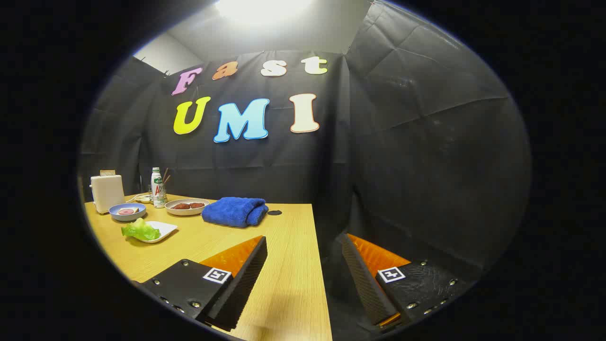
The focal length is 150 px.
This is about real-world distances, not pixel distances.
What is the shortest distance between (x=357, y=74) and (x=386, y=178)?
603 millimetres

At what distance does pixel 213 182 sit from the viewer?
0.665 m

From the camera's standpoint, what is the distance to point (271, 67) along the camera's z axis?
0.645m

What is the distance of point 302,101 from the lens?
26.26 inches

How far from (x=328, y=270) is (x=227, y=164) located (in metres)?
0.784

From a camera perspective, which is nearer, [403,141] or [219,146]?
[403,141]

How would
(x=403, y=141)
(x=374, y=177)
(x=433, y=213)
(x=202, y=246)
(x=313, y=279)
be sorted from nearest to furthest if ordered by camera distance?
(x=313, y=279) → (x=202, y=246) → (x=433, y=213) → (x=403, y=141) → (x=374, y=177)

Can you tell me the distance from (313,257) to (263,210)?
9.94 inches

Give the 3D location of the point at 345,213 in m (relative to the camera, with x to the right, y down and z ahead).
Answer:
(0.178, 0.201, 0.711)

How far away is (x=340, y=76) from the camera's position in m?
0.635

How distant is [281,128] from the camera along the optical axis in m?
0.673

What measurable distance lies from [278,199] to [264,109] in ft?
1.628

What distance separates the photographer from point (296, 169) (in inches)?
27.01

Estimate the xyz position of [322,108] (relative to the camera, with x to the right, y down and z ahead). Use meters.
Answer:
(0.069, -0.376, 0.674)

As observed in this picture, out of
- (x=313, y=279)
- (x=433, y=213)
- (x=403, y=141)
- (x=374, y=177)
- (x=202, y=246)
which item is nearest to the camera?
(x=313, y=279)

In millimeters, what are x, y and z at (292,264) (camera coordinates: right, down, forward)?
(-26, 172, 225)

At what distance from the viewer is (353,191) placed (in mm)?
704

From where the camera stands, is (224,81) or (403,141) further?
(224,81)

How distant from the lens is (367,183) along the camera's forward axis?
62.7cm

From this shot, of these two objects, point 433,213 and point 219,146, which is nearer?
point 433,213

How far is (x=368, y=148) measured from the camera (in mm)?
608

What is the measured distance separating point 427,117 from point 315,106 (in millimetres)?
504

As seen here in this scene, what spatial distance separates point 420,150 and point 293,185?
54.0 cm
